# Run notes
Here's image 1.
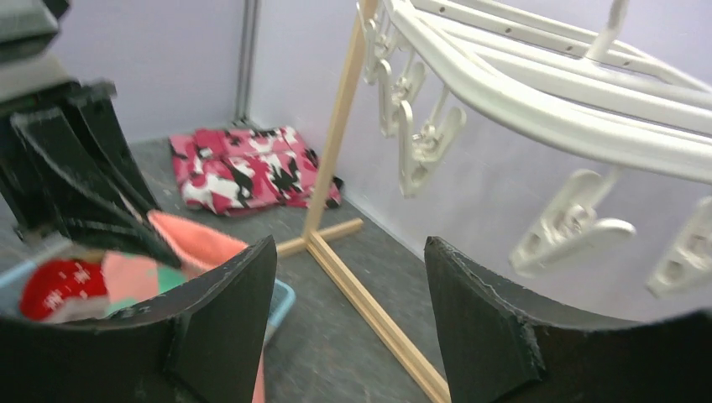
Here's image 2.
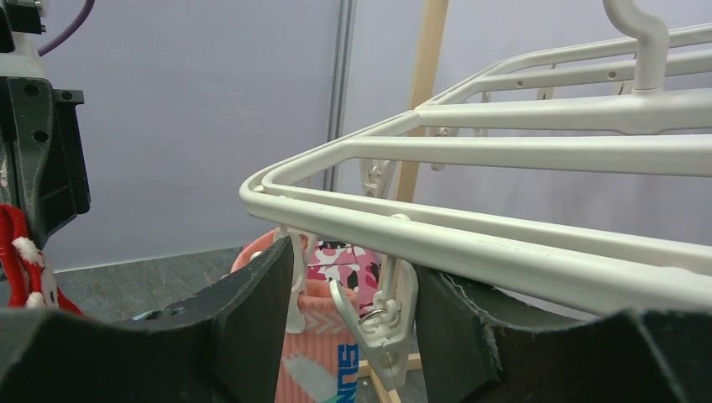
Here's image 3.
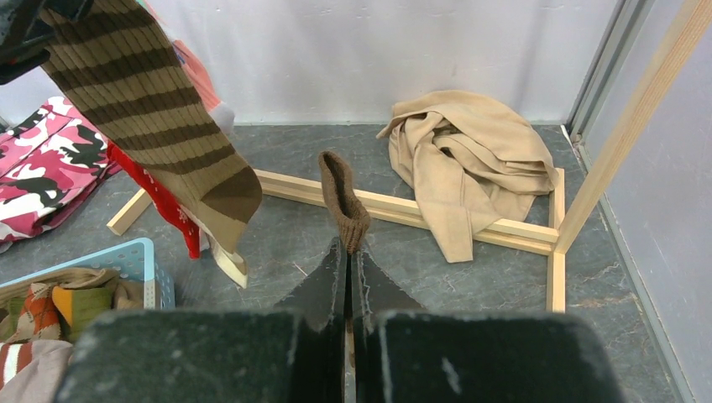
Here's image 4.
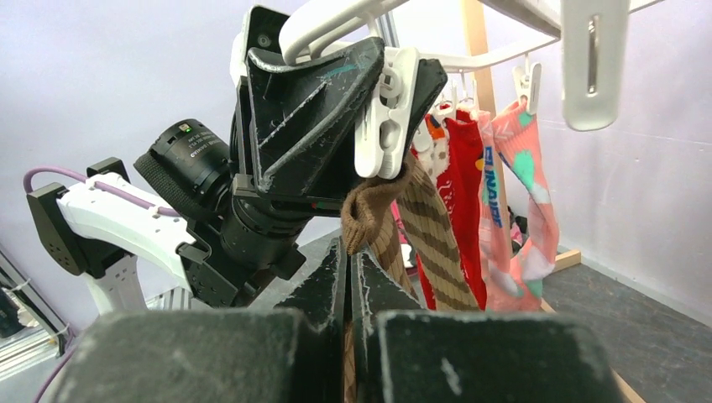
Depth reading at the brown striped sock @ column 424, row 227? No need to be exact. 228 mm.
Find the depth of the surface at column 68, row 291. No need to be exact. 866 mm.
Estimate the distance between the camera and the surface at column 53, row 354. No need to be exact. 846 mm.
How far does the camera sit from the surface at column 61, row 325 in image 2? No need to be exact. 35 mm.
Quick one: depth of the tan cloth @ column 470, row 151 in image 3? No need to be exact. 507 mm.
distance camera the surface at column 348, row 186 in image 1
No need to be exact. 871 mm.
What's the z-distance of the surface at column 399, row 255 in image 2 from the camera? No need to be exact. 119 mm.
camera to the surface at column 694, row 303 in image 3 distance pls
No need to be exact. 377 mm.
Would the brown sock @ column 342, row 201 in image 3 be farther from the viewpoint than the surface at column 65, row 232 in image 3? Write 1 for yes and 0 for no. 0
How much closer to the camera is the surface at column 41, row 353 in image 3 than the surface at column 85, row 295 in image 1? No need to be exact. 118 mm.
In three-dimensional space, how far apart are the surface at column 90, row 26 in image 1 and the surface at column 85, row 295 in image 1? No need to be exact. 557 mm.
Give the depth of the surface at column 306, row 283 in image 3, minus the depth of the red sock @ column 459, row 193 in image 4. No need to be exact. -275 mm.
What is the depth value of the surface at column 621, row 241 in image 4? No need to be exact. 575 mm.
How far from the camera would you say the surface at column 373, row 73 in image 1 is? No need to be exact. 235 mm.
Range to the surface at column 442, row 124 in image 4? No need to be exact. 345 mm.
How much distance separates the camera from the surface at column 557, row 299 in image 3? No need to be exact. 384 mm.
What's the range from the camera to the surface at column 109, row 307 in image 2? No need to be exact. 647 mm.
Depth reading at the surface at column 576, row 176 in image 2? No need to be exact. 439 mm.
